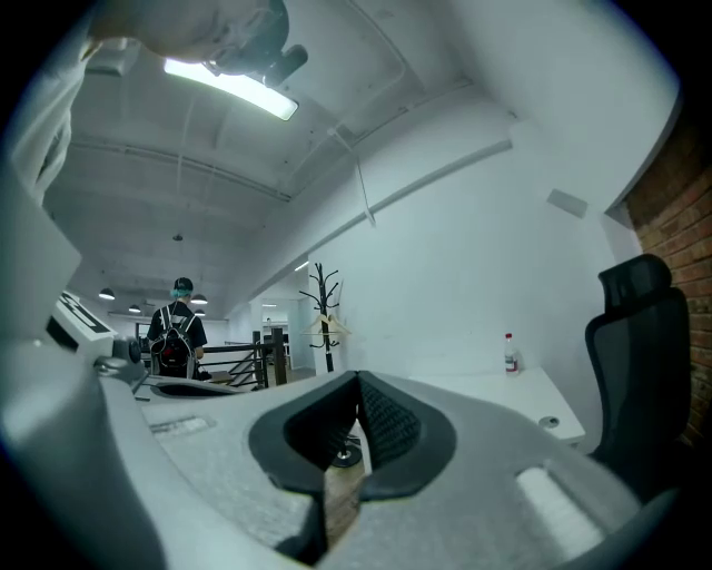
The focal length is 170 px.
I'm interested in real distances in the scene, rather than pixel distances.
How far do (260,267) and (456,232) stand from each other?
378.8 cm

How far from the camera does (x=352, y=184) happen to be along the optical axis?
170.7cm

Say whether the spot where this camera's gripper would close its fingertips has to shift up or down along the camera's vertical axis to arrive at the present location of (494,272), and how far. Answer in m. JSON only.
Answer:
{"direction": "up", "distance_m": 0.115}

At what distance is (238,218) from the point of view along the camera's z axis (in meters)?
3.295

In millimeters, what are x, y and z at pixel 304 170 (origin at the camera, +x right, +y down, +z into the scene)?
(-799, -1723, 2244)

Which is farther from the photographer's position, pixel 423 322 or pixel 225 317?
pixel 225 317

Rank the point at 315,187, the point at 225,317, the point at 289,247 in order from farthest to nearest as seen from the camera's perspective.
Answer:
the point at 225,317 > the point at 289,247 > the point at 315,187

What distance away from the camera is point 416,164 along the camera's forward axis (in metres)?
1.182

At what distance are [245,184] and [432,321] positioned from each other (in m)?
3.214

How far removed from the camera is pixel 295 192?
264.5 cm

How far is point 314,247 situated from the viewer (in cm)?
209.4

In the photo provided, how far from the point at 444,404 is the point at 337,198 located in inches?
82.05

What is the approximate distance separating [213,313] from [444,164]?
886.6 centimetres

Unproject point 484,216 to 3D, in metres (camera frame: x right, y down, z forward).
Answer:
(0.813, -0.421, 0.872)

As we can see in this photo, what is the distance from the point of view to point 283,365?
2.718 metres

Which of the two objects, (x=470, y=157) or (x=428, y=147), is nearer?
(x=470, y=157)

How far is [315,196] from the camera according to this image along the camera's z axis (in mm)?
2231

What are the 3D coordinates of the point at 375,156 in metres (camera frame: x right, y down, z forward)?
(0.202, -1.328, 1.514)

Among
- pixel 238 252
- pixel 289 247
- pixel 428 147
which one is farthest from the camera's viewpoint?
pixel 238 252

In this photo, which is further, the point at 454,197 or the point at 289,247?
the point at 289,247

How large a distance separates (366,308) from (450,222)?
944mm

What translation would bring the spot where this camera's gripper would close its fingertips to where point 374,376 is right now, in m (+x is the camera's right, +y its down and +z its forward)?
(0.019, 0.009, -0.005)

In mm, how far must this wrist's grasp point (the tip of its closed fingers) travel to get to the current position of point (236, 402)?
69

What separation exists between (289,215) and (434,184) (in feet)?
8.037

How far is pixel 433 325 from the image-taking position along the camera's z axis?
1.034m

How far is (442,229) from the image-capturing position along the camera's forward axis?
1.065 meters

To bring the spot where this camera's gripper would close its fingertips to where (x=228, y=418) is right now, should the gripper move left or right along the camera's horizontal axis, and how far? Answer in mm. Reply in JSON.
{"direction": "left", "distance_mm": 39}
